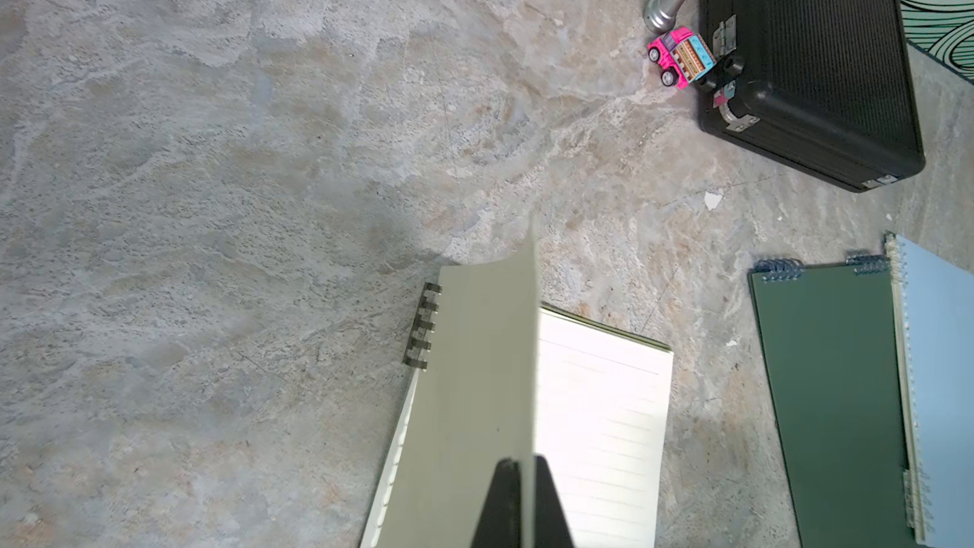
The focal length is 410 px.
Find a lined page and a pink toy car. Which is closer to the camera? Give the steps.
Lined page: pixel (603, 378), depth ≈ 28.0 cm
Pink toy car: pixel (680, 52), depth ≈ 33.5 cm
Comparison: 28.0 < 33.5
Closer to the camera: lined page
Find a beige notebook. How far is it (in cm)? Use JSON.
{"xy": [555, 395], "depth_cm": 26.5}
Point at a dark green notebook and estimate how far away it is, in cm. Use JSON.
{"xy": [826, 312], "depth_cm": 36.8}
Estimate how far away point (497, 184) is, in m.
0.28
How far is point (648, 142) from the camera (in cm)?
33.9
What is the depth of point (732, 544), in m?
0.29
